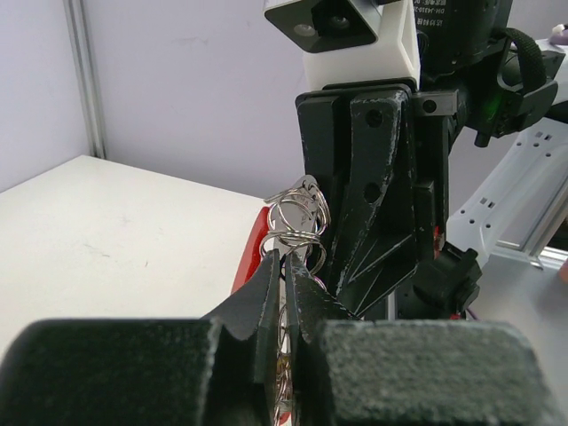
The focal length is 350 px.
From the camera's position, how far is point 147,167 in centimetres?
86.2

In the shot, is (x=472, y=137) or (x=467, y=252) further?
(x=472, y=137)

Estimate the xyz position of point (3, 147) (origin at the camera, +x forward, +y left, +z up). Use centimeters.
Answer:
(63.2, 52.0, 13.0)

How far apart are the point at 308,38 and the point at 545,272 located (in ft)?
2.415

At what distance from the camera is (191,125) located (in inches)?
30.66

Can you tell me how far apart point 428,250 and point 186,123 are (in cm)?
69.8

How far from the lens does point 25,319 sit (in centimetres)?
42.8

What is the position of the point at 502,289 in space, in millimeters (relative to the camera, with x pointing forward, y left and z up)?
(612, -385, -126)

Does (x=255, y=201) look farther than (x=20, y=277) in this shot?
Yes

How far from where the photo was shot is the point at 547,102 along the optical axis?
0.818 feet

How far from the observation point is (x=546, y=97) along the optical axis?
0.245 m

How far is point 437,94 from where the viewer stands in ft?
0.512

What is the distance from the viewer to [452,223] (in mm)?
449

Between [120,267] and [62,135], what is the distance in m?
0.418

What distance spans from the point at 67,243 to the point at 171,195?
220mm

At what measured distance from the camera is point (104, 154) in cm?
86.8

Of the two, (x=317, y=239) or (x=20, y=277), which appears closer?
(x=317, y=239)
